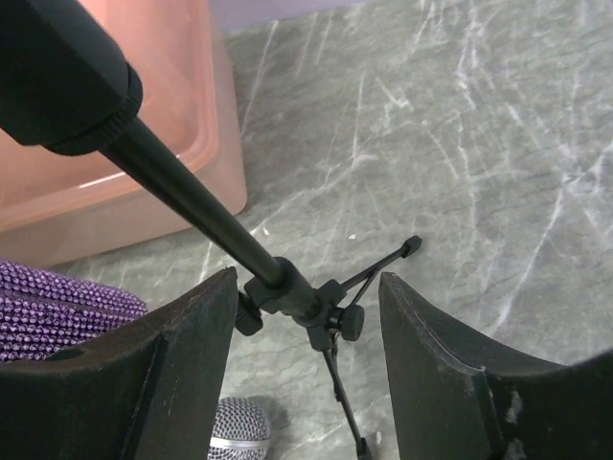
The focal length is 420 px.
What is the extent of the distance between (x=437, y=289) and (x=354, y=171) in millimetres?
128

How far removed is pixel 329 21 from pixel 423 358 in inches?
17.56

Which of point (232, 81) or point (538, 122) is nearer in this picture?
point (538, 122)

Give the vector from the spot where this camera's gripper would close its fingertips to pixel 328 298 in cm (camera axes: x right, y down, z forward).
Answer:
(1.3, 2.2, 9.3)

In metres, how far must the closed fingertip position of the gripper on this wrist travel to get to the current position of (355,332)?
0.122

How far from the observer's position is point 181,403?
0.094m

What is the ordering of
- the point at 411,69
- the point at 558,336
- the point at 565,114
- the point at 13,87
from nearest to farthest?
1. the point at 13,87
2. the point at 558,336
3. the point at 565,114
4. the point at 411,69

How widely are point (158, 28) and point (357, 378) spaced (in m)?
0.279

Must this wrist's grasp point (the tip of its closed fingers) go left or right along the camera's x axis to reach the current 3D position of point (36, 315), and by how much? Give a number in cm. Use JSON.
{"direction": "left", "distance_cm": 8.3}

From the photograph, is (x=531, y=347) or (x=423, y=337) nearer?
(x=423, y=337)

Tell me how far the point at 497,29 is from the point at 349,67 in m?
0.150

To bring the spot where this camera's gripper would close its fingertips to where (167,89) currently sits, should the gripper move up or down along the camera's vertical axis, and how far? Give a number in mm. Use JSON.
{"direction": "up", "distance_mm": 103}

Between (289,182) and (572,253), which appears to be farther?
(289,182)

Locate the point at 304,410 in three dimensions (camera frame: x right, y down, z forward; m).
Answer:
(-0.001, 0.135, 0.310)

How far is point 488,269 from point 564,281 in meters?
0.054

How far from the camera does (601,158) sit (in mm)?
328

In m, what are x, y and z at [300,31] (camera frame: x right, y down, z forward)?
(-0.006, -0.218, 0.453)

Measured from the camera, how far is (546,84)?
36.4 cm

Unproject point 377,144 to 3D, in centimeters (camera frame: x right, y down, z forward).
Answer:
(6.6, -7.9, 38.0)

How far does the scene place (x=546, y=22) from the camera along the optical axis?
388 mm

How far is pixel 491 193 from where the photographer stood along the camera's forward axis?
33.9cm

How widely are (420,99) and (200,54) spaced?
0.664ft

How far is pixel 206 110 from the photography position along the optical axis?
287mm

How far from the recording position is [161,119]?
0.254m

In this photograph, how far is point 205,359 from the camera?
0.113 m

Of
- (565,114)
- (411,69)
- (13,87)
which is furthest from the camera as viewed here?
(411,69)

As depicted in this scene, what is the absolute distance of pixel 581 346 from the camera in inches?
11.16
